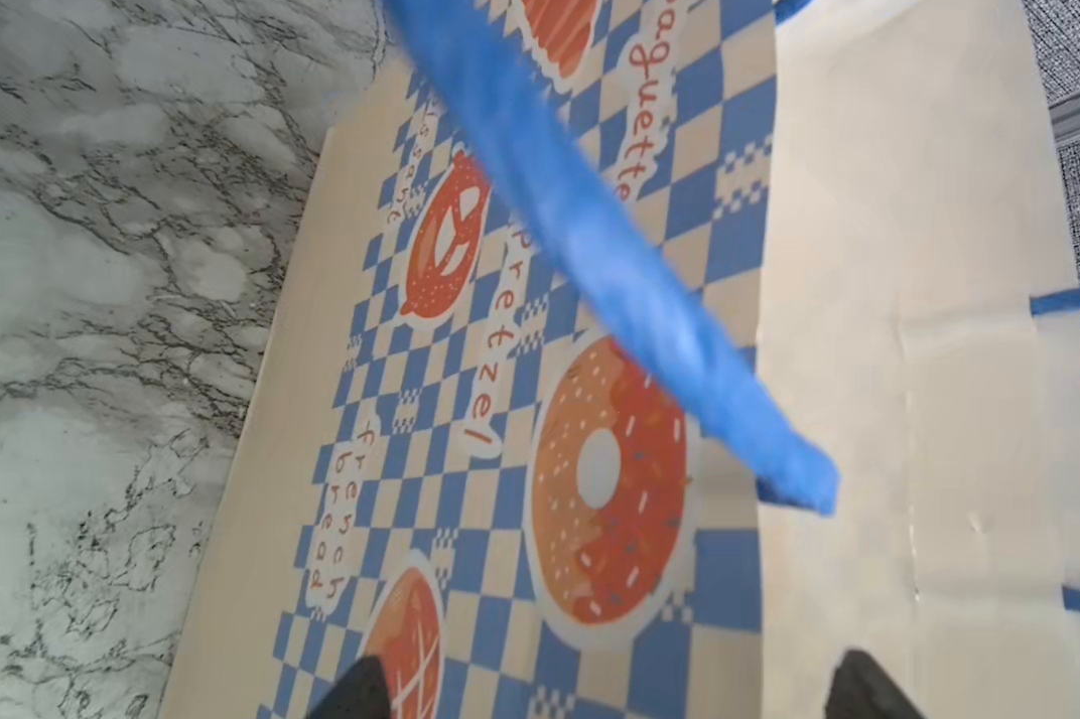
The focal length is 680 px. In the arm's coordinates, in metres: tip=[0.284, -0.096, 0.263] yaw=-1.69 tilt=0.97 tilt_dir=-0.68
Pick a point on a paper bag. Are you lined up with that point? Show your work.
Paper bag: pixel (482, 516)
Going straight down, the gripper lands at: (458, 637)
Error right in the picture ~ 0.006 m
Error up in the picture ~ 0.021 m
Picture right, in the arm's axes = (cos(yaw), sin(yaw)) = (cos(-1.69), sin(-1.69)) = (-0.119, -0.993)
Picture up, in the arm's axes = (-sin(yaw), cos(yaw)) = (0.993, -0.119)
Move = error right * picture right + error up * picture up = 0.006 * (-0.119, -0.993) + 0.021 * (0.993, -0.119) = (0.020, -0.008) m
New position = tip + move = (0.284, -0.096) + (0.020, -0.008) = (0.304, -0.104) m
Distance to move = sqrt(0.020**2 + (-0.008)**2) = 0.022 m
Lined up (within 0.02 m)? 0.022 >= 0.02, so no
